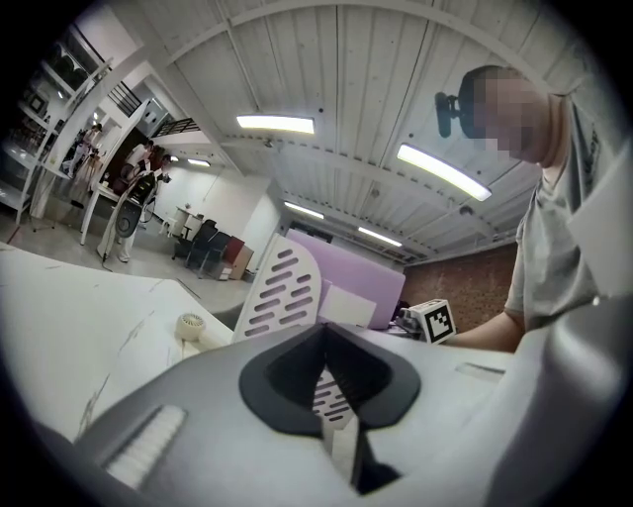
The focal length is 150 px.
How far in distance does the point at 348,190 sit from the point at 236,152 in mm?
2895

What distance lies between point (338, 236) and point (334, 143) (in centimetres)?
304.3

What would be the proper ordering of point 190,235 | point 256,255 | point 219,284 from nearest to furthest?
point 219,284 → point 190,235 → point 256,255

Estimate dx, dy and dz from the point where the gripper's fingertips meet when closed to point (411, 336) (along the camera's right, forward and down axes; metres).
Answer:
(0.153, 0.104, 0.095)

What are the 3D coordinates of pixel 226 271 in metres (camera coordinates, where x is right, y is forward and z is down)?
(-1.969, 2.872, 0.449)

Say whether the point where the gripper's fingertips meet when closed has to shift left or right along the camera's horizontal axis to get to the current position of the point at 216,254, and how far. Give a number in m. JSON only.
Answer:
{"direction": "left", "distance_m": 2.058}

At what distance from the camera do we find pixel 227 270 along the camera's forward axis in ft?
9.544

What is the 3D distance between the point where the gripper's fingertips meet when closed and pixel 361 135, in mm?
2290

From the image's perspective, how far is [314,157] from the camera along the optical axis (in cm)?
220.0

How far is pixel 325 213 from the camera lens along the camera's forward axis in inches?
163.83

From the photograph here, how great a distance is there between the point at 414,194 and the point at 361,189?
1.109m

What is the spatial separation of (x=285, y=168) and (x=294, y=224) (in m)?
2.031

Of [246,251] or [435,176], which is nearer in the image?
[435,176]

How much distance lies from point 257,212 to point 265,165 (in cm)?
118.3

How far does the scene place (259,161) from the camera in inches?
123.75

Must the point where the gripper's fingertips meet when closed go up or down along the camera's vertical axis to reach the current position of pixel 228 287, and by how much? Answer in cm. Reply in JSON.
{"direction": "down", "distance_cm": 68.9}

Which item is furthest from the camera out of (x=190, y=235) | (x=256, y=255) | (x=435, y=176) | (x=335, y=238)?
(x=335, y=238)

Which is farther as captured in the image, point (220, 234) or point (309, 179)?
point (309, 179)

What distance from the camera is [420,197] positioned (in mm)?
1955

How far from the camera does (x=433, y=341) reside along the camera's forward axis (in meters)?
0.186

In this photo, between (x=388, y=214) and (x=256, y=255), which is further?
(x=256, y=255)

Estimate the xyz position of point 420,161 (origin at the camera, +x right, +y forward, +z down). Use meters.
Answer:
(1.077, 1.263, -0.945)

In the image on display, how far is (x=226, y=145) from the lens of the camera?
2512 millimetres

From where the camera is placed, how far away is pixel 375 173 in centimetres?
205.7

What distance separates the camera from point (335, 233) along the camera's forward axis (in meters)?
4.688

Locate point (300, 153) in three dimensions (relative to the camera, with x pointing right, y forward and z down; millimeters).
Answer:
(-320, 2238, -1628)

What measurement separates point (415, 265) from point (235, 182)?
6.072 metres
